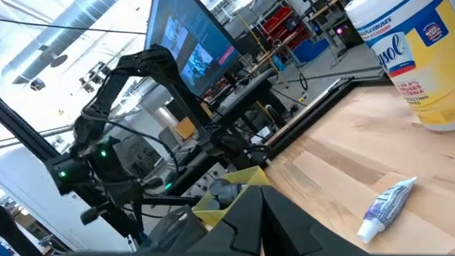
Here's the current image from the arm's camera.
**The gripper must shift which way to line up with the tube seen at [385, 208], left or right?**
right

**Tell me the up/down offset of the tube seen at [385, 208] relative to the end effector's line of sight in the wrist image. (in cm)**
down by 12.2 centimeters

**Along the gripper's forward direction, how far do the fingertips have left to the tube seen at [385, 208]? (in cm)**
around 18.2 centimeters

